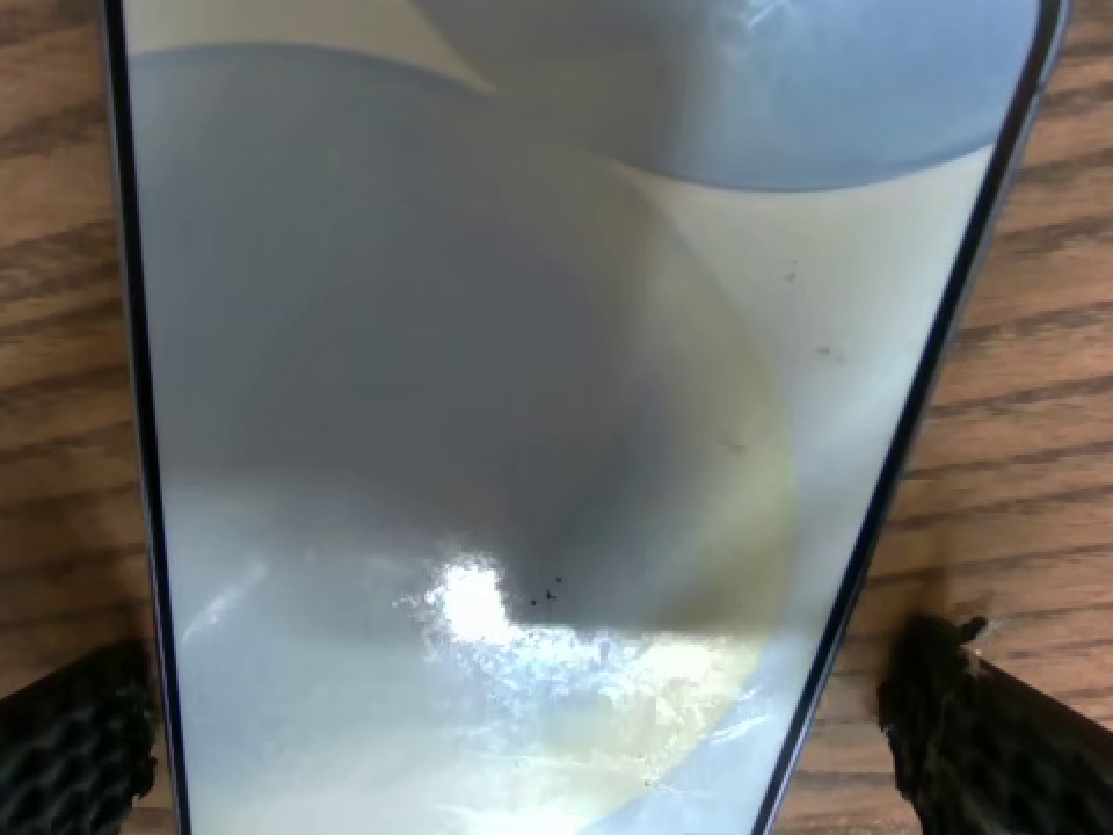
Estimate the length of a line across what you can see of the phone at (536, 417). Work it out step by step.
Real span ≈ 8.1 cm
Edges: (140, 417), (917, 417)
Span in pixels = 917 - 140 = 777 px
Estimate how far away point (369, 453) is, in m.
0.076
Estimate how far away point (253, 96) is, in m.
0.063
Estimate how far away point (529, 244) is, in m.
0.068
